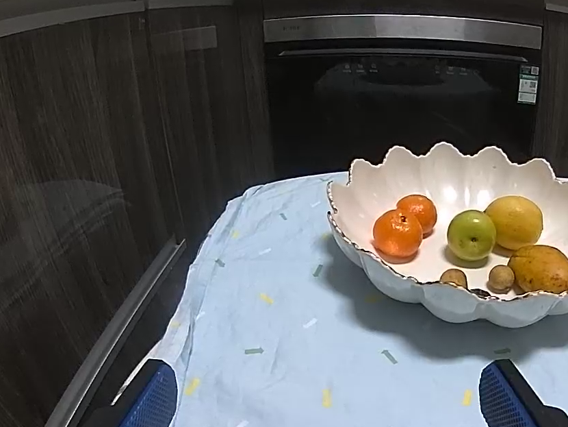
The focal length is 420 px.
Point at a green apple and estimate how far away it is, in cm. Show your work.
Position in the image: (471, 233)
Opposite edges: (471, 210), (471, 261)
Span in the image = 261 − 210 = 51 px
Real span ≈ 4.7 cm
Depth = focal length × real span ÷ span in the image = 420 × 4.7 ÷ 51 = 38.7 cm
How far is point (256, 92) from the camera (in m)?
0.849
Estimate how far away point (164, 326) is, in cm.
50.5
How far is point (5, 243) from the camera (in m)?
0.255
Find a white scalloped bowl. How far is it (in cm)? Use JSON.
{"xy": [456, 181], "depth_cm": 48.6}
